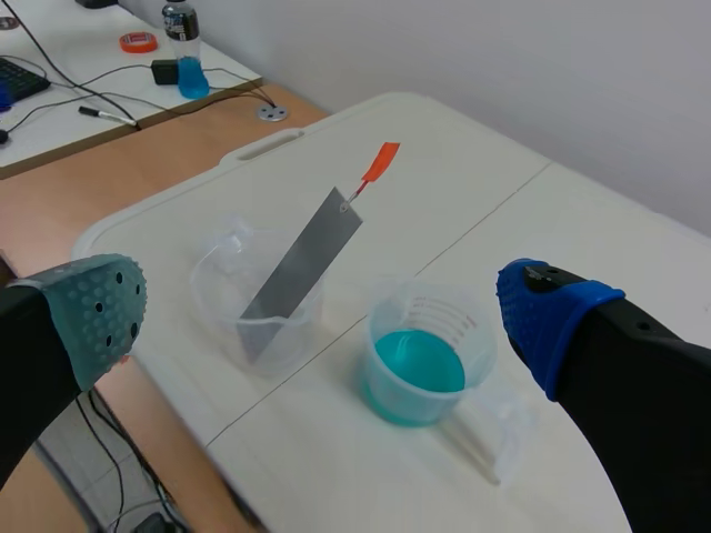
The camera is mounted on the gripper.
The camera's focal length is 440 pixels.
**How far away does the tape roll seen at (139, 41) sit from the point where this was shot?**
About 1157mm

**Please compare the small bottle seen at (191, 68) and pixel (563, 432) and say which is nearer to the camera.**
Pixel (563, 432)

**Order pixel (433, 285) and pixel (276, 156) by distance to the camera: which is closest?**
Pixel (433, 285)

**distance camera pixel (226, 79)**
About 1082mm

**Does pixel (580, 408) appear deeper in the image than pixel (466, 278)? Return a boolean.**
False

**the camera and pixel (333, 197) less than 700mm apart? Return a boolean.**
True

